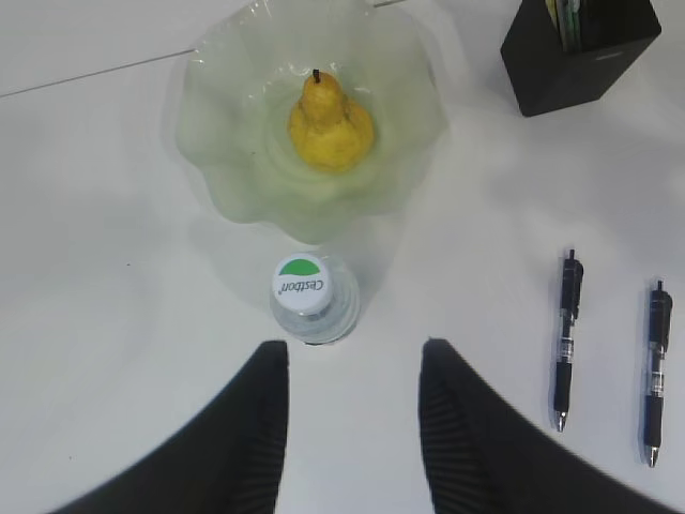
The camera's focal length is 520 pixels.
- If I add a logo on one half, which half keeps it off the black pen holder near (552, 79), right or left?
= left
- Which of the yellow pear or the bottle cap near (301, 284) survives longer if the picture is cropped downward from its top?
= the bottle cap
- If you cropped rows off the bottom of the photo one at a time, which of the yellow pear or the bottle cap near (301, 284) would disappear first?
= the bottle cap
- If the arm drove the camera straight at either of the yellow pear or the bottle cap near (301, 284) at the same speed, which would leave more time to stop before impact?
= the yellow pear
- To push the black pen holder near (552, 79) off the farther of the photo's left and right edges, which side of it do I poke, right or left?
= right
